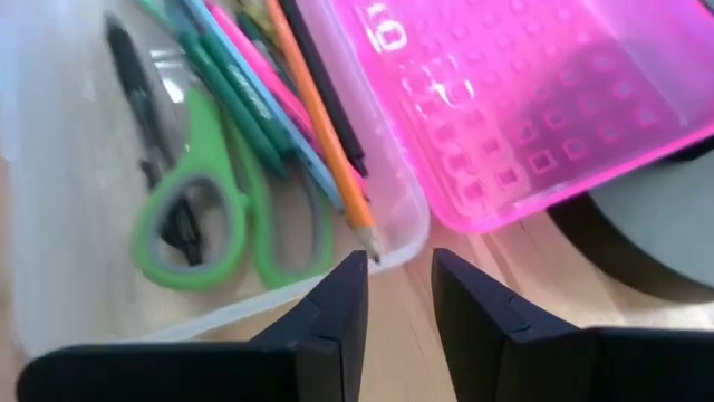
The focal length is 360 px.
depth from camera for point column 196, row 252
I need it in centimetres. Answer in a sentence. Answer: From the lens, point column 196, row 252 is about 13.9 centimetres away.
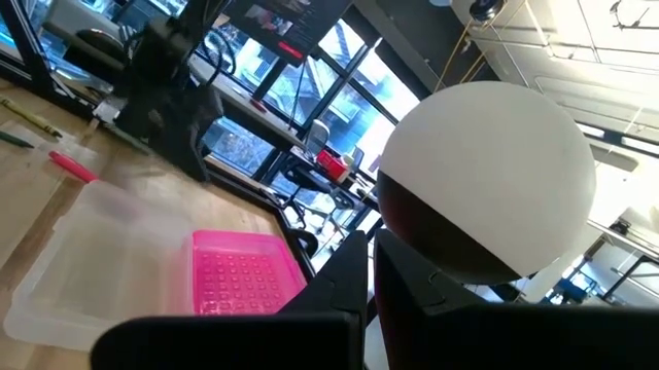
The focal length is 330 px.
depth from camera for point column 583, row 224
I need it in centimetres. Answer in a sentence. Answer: From the lens, point column 583, row 224 is about 27.8 centimetres away.
